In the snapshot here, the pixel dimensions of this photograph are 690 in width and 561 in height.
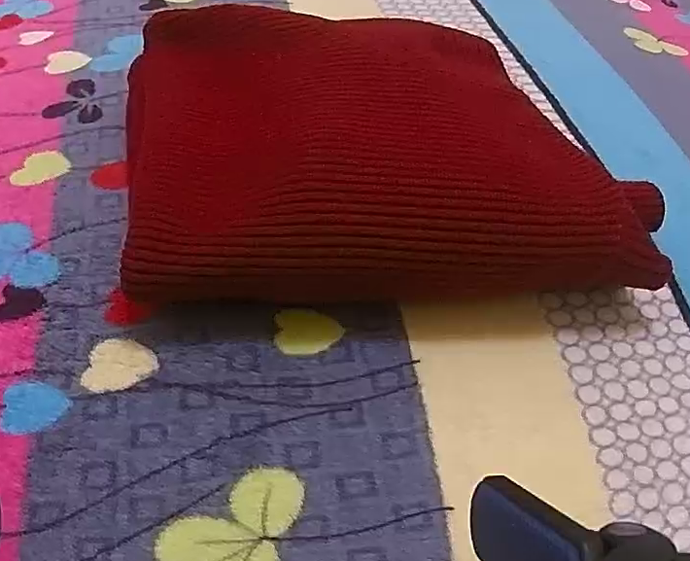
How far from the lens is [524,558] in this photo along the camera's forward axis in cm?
11.9

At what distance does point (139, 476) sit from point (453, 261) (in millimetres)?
201

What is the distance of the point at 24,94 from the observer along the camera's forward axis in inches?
21.83

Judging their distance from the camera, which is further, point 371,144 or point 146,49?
point 146,49

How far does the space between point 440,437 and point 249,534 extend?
114 millimetres

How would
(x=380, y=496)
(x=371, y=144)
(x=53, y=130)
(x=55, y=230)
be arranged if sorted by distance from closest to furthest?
(x=380, y=496)
(x=371, y=144)
(x=55, y=230)
(x=53, y=130)

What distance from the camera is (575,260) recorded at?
404 millimetres

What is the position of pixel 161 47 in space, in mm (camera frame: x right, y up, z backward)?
(-126, 167, -485)

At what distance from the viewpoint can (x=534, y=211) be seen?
396 millimetres

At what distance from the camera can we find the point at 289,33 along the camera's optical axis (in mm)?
469

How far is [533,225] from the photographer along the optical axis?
395 mm

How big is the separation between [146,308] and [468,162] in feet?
0.67

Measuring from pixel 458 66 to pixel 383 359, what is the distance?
0.21m

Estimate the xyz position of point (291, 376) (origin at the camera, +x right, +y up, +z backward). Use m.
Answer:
(-0.029, -0.052, -0.393)

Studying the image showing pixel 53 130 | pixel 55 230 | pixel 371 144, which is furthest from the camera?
pixel 53 130

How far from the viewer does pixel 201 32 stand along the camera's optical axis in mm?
478

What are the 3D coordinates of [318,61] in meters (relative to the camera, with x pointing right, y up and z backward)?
(-0.015, 0.141, -0.452)

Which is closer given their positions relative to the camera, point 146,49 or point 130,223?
point 130,223

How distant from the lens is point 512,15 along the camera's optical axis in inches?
28.74

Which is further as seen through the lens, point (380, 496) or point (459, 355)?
point (459, 355)

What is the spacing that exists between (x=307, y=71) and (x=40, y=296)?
0.22 meters

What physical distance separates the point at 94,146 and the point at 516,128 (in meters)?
0.30

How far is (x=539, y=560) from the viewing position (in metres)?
0.11
